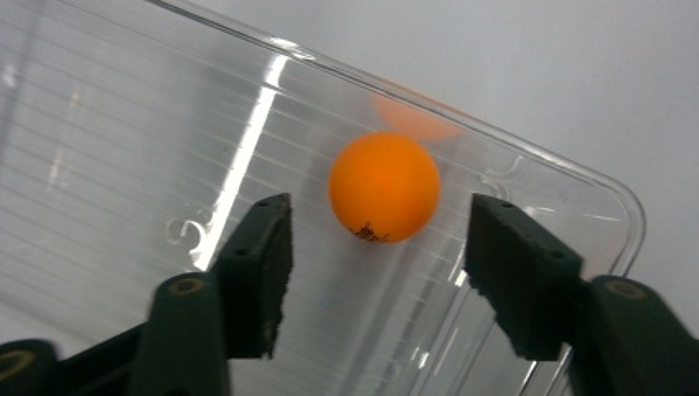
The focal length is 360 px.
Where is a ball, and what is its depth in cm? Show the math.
Position in the image: (383, 188)
Edge pixels: (328, 187), (440, 187)
Span in pixels = 440 - 328 = 112 px
Real span ≈ 4.0 cm
Distance = focal length · real span / span in pixels = 360 · 4.0 / 112 = 12.9 cm
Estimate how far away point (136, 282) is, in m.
0.179
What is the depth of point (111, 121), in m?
0.171
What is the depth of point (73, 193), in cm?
17.7
